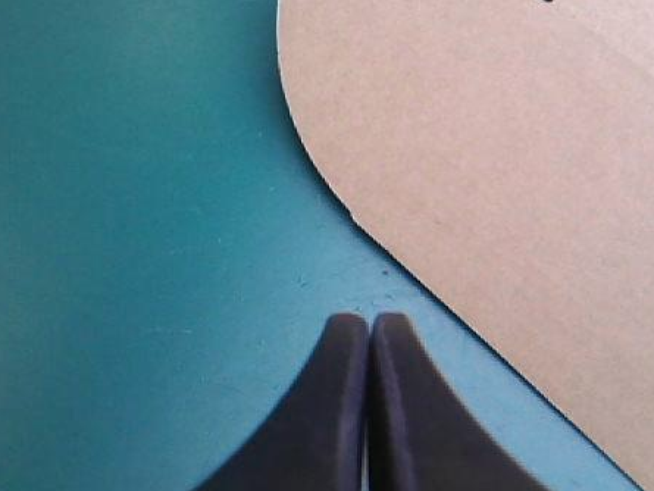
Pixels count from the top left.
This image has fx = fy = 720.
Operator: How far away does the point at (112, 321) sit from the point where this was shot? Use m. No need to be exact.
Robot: 0.24 meters.
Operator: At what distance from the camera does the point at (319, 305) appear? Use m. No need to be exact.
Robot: 0.24 meters.
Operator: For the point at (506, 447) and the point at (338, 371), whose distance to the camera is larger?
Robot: The point at (506, 447).
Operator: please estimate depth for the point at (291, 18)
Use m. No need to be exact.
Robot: 0.26 meters.
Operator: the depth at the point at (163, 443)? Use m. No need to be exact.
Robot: 0.23 meters.
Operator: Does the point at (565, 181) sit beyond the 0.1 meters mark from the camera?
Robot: Yes.
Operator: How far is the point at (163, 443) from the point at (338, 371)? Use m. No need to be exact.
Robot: 0.14 meters.
